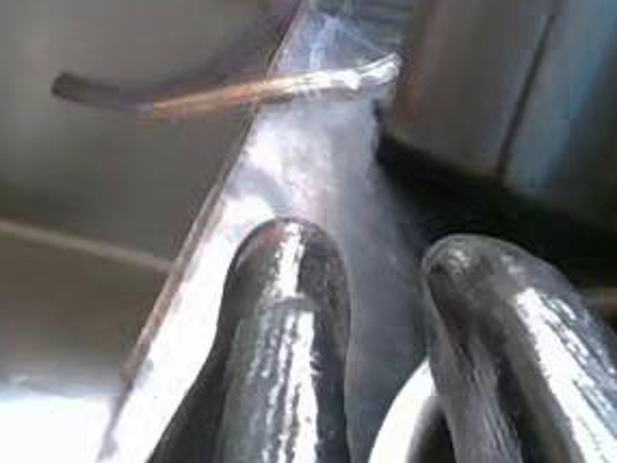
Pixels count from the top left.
Input: Of the spot at pixel (85, 89) and the spot at pixel (369, 284), which has the smaller depth?
Output: the spot at pixel (369, 284)
Input: How far back from the lens is the spot at pixel (237, 386)?
Output: 68mm
Input: What's nearer the camera in this picture, the spot at pixel (576, 412) or the spot at pixel (310, 130)?
Output: the spot at pixel (576, 412)
Input: The spot at pixel (208, 414) is less than 140mm from camera, true?
Output: yes
Input: How far does the spot at pixel (152, 29) lie from the point of view of this shot?
Output: 514mm
